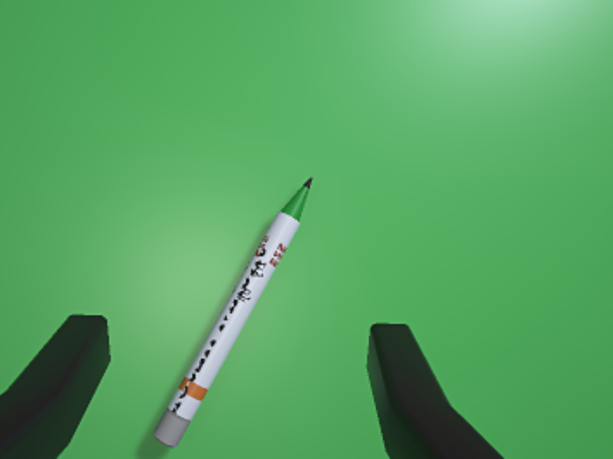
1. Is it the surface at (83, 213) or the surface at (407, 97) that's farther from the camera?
the surface at (407, 97)
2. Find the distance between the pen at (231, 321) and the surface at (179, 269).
2.9 cm
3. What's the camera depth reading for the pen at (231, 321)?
20.9 cm
